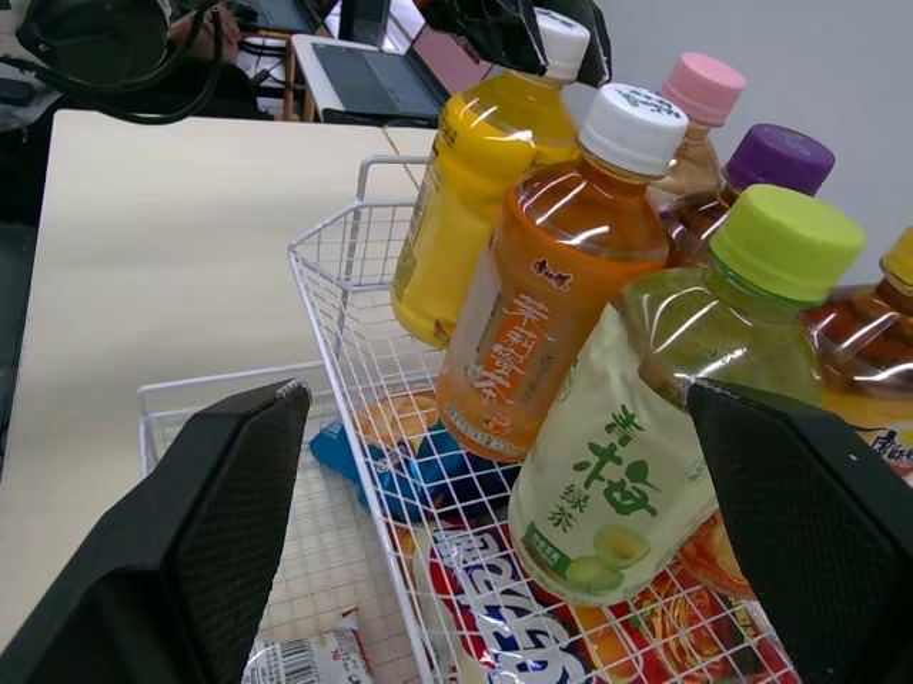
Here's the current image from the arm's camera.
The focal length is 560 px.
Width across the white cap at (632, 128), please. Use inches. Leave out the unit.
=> 1.2
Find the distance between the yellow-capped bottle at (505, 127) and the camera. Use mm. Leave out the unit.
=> 234
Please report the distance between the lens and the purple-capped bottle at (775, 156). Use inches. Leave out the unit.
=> 7.7
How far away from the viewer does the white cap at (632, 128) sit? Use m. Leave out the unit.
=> 0.178
